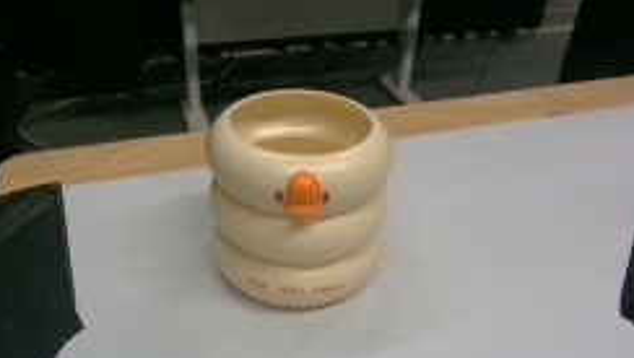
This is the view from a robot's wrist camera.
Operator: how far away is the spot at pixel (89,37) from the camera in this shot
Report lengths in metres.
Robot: 1.706 metres.
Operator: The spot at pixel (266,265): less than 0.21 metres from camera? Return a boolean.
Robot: False
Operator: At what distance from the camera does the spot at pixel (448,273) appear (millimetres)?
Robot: 357 millimetres.
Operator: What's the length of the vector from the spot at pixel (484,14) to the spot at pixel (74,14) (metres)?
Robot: 1.725 metres.
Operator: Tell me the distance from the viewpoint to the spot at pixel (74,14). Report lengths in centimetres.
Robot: 167.3 centimetres.
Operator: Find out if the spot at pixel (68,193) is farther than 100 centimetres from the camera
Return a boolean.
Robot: False
